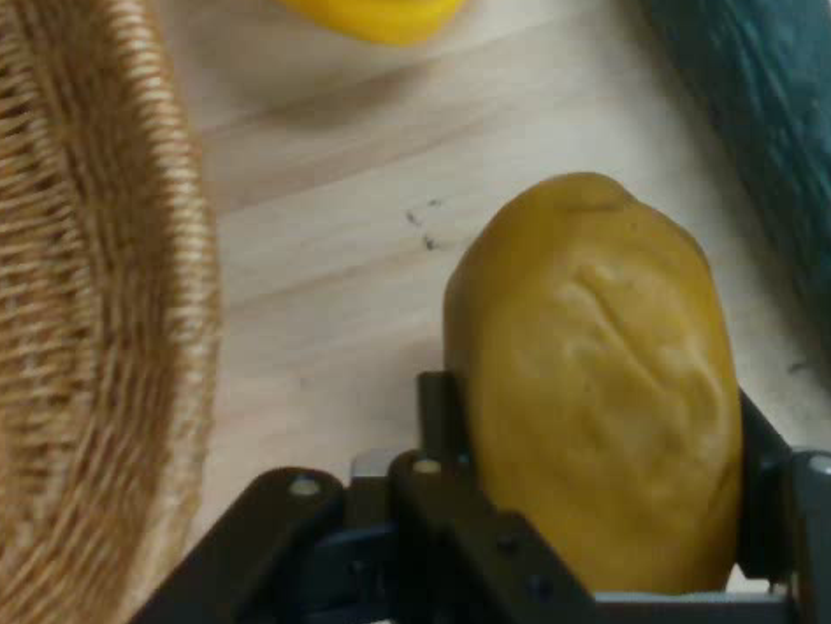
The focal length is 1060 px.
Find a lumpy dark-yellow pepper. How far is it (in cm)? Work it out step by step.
Position in the image: (596, 384)
Edge pixels: (468, 417), (733, 363)
Apparent span = sqrt((733 - 468)**2 + (417 - 363)**2) = 270 px
Actual span ~ 4.0 cm
Depth = focal length * actual span / apparent span = 1060 * 4.0 / 270 = 15.7 cm
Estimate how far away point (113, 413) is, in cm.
27.3
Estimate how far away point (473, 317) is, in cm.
16.2
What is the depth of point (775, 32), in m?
0.24
